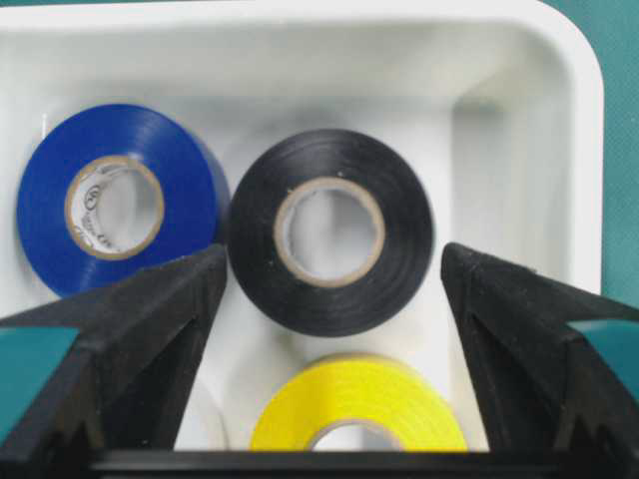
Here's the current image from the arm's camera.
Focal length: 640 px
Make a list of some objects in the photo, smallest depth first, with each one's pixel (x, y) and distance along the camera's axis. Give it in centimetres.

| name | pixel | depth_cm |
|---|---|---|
| yellow tape roll | [387, 395] | 20.5 |
| black tape roll | [355, 305] | 20.6 |
| blue tape roll | [194, 189] | 22.0 |
| white plastic tray | [496, 106] | 22.2 |

